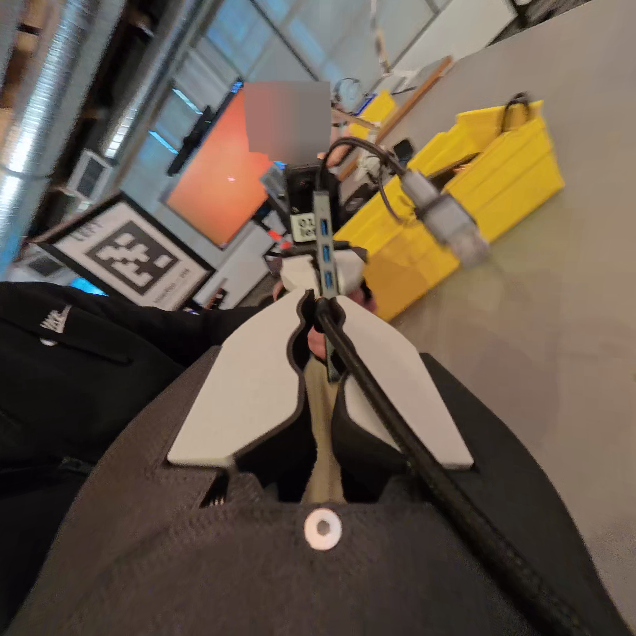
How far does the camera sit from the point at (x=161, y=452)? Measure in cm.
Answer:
approx. 6.5 centimetres
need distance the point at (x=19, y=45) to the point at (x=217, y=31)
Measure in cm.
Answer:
approx. 228.1 centimetres
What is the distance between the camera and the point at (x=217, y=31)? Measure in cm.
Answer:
approx. 404.8 centimetres
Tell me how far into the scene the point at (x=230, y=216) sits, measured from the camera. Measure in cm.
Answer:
approx. 387.2 centimetres
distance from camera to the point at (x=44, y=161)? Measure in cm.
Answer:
approx. 312.9 centimetres
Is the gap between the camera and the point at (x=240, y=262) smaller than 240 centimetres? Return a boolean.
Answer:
false
